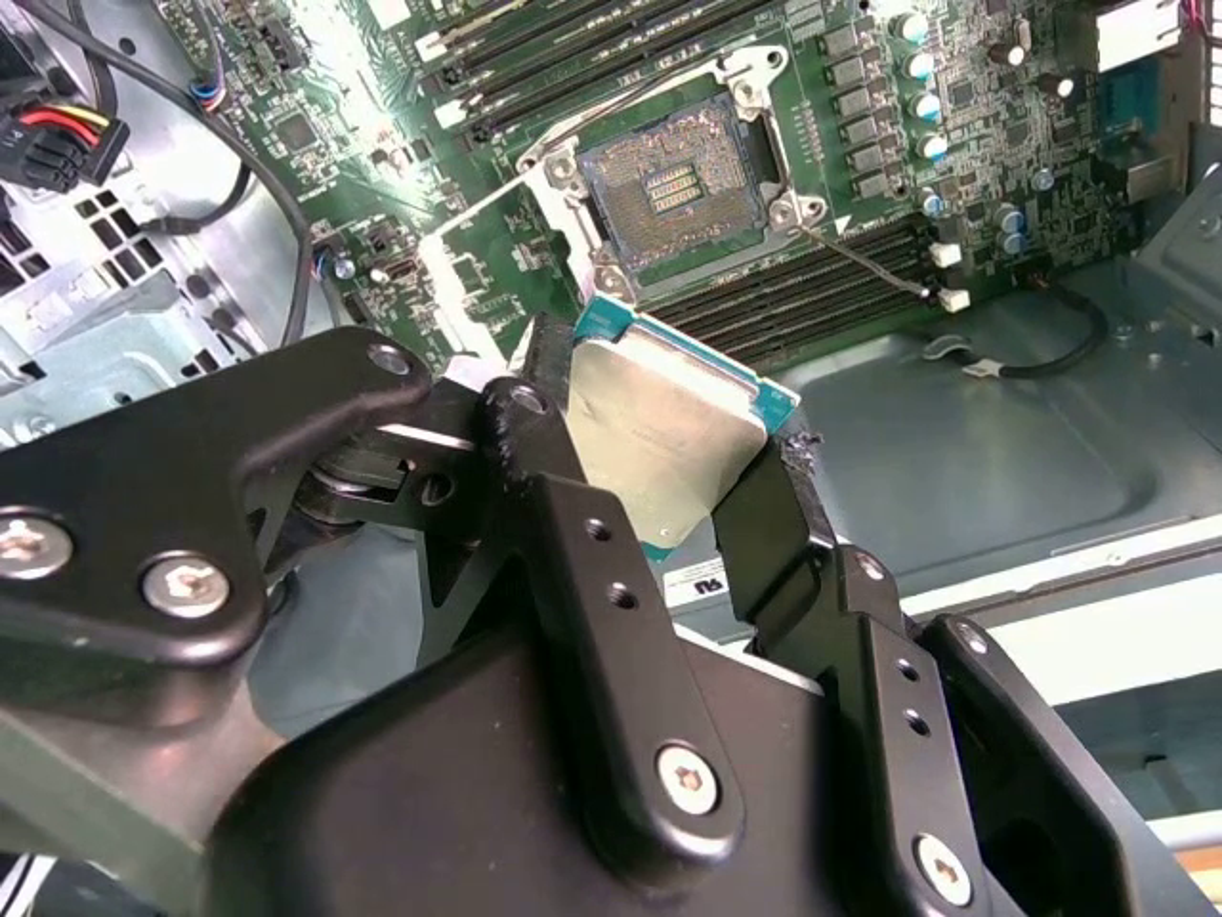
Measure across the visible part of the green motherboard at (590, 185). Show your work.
Physical size ≈ 31.0 cm
Opposite edges: (287, 185), (1104, 185)
Size in pixels = 1104 - 287 = 817 px
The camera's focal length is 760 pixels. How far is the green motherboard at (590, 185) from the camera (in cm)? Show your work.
Distance = focal length × physical size / size in pixels = 760 × 31.0 / 817 = 28.8 cm
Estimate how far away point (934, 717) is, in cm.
8.8
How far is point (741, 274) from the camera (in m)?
0.303
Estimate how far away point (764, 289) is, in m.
0.306
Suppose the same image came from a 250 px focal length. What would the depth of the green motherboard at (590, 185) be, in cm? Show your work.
Distance = focal length × physical size / size in pixels = 250 × 31.0 / 817 = 9.5 cm
